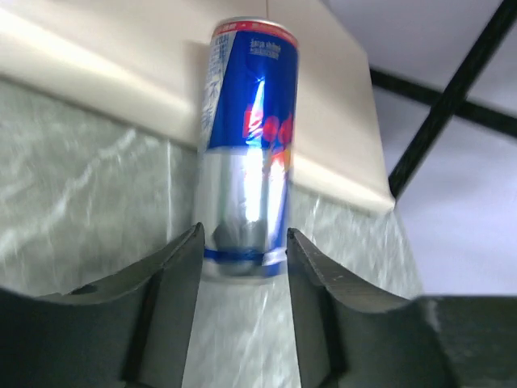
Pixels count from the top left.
Measure longest side of the slim aluminium can seen at (241, 206).
A. 3.1 cm
B. 13.1 cm
C. 6.4 cm
B.
Work out how far the slim aluminium can seen at (241, 206) is from the camera's viewpoint.
A. 71.1 cm
B. 33.4 cm
C. 15.7 cm
D. 151.1 cm
C.
Is the slim aluminium can seen at (241, 206) more than 3.2 cm in width?
A. Yes
B. No
A.
